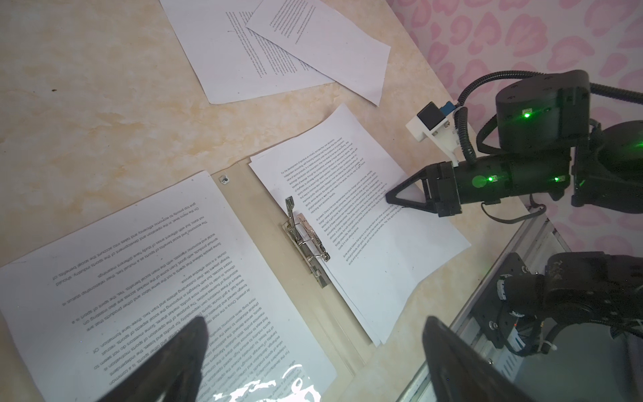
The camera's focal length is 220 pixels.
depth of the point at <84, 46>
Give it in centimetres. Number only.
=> 30.0
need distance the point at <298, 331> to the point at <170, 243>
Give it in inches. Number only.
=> 7.1
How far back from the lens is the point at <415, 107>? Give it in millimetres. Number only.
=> 533
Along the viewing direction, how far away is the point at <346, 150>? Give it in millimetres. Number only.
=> 406
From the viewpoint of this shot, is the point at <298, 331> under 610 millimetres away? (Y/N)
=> Y
